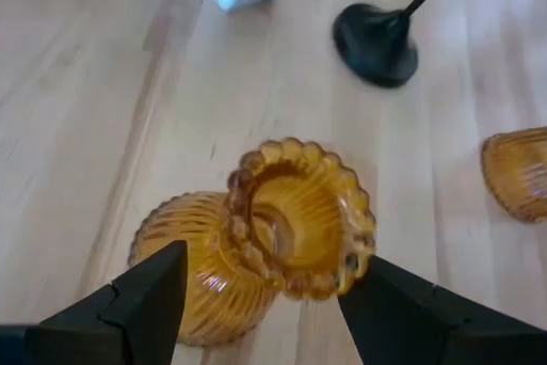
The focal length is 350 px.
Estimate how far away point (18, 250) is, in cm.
14.0
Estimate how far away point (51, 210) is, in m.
0.149
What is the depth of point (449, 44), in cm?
28.6
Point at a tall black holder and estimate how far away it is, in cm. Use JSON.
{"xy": [374, 46], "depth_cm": 23.0}
